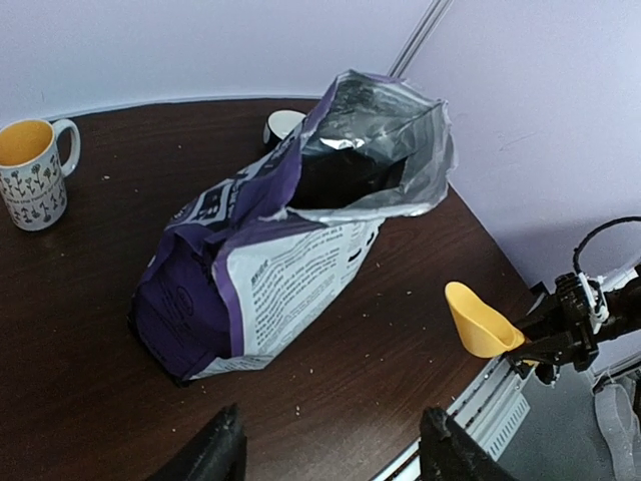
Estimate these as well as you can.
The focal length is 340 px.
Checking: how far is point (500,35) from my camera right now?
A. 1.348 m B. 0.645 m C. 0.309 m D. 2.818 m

B.

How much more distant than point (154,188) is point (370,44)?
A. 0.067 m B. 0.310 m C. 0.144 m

B.

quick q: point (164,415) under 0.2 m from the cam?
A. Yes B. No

B.

